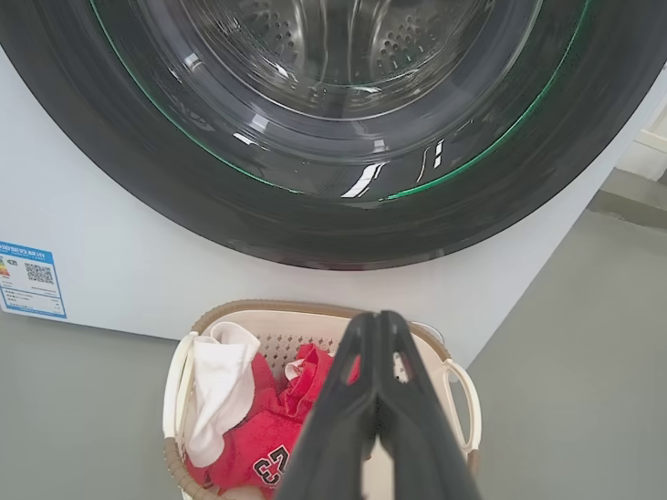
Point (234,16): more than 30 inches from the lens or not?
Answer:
No.
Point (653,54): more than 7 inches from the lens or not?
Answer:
Yes.
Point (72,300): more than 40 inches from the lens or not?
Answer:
No.
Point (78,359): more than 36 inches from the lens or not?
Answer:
No.
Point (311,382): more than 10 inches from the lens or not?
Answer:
Yes.
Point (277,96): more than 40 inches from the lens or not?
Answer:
No.
